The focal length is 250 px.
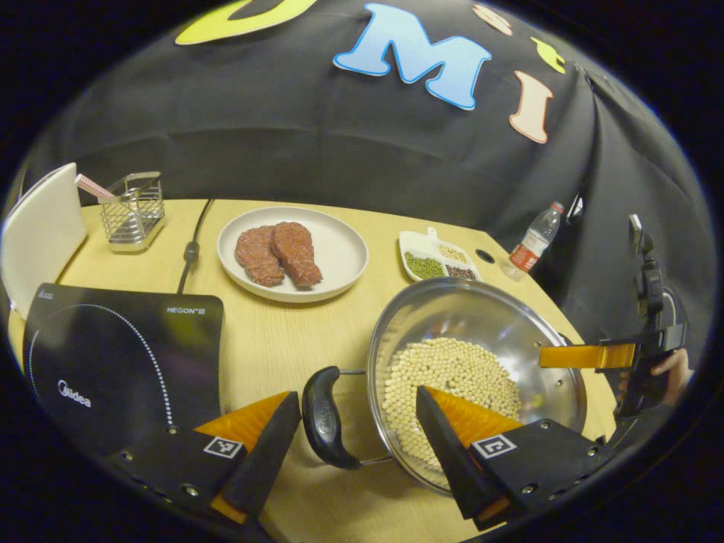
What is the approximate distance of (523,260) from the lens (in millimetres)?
461

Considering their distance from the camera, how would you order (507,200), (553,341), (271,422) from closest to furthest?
(271,422) < (553,341) < (507,200)

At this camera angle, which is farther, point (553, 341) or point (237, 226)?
point (237, 226)

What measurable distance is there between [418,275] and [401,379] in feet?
0.665

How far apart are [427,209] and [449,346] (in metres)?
0.462

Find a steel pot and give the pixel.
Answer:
[479, 317]

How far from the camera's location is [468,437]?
76mm

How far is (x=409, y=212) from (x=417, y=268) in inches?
10.80

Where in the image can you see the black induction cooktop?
(118,362)

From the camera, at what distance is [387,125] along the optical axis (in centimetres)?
43.4

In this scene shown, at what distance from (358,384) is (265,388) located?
88mm

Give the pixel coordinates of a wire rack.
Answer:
[134, 211]

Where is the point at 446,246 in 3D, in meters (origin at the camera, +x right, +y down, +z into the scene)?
(0.182, -0.063, 0.500)

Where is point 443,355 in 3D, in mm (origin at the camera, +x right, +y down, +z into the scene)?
(93, 108, 248)

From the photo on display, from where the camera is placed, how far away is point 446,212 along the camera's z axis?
638mm

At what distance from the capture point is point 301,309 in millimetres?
266

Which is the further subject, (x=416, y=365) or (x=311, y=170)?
(x=311, y=170)

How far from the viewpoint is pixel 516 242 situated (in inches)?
29.20

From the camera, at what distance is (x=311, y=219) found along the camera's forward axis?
1.308 feet

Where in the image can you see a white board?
[42, 234]

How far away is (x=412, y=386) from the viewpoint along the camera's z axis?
0.676ft

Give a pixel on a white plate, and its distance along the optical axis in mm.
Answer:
(343, 261), 350 mm
